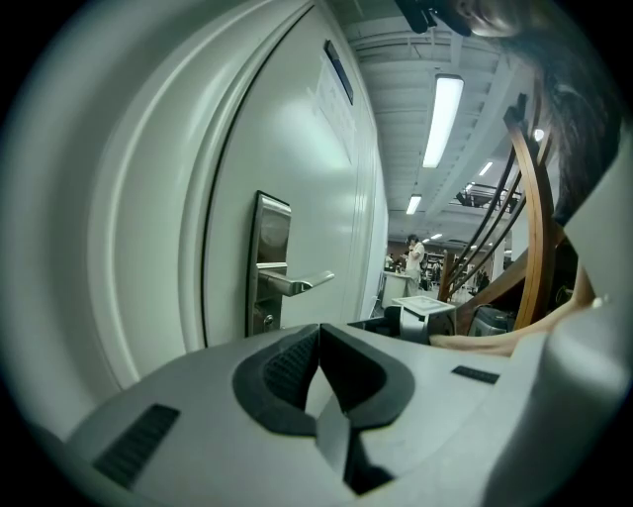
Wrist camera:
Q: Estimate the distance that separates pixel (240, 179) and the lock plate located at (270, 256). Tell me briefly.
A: Estimated: 0.114 m.
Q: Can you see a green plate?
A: No.
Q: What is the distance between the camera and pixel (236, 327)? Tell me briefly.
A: Its depth is about 0.183 m.
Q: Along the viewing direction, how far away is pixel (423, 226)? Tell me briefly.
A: I'd say 3.595 m.
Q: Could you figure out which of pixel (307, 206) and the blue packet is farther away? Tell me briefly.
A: No blue packet in view, so I can't say.
